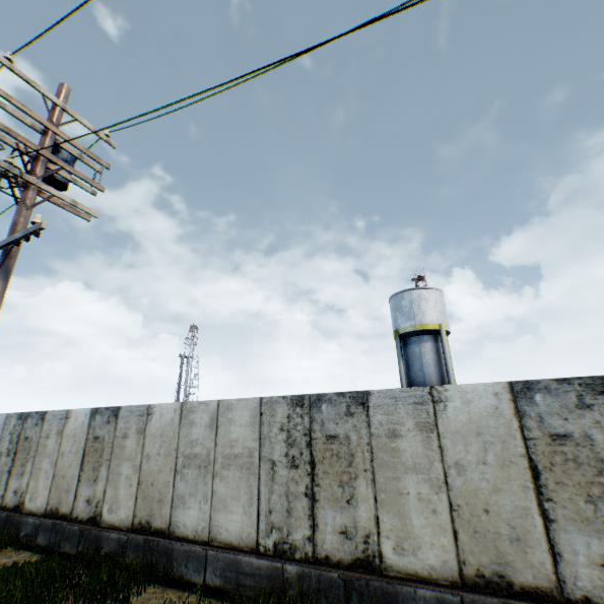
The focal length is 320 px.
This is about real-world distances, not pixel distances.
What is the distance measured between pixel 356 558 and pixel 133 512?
5709mm

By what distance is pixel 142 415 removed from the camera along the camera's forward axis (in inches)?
350

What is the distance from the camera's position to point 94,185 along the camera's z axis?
695 cm

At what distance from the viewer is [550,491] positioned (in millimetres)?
4738

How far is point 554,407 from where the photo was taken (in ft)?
16.5

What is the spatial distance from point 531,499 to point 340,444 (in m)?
3.05

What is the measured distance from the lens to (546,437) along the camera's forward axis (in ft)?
16.2

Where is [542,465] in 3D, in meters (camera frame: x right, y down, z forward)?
(3.62, 2.48, 4.87)

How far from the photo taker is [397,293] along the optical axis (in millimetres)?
25051

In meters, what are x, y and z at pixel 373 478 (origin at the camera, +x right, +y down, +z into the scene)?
(1.29, 3.21, 5.85)

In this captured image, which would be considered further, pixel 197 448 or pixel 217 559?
pixel 197 448

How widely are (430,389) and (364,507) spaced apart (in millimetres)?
2401

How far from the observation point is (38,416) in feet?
36.3

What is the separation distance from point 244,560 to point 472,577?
4126 mm

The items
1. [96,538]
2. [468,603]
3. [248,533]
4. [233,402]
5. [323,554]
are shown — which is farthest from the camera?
[96,538]

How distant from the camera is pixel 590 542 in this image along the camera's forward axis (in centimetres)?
440

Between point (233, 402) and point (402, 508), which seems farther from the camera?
point (233, 402)

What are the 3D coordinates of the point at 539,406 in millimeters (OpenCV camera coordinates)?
(3746, 1664, 5106)

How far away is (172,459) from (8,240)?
19.0 ft

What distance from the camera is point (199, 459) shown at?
7632 millimetres

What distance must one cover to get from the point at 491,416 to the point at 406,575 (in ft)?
9.47

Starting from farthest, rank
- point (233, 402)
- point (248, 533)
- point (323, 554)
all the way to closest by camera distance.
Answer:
1. point (233, 402)
2. point (248, 533)
3. point (323, 554)
